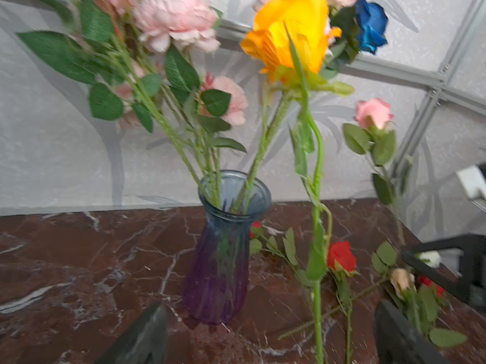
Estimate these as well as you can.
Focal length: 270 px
distance from camera to the vase at 218,274 - 38.7 centimetres
the vase at 218,274 side relative to gripper (left/right) - left
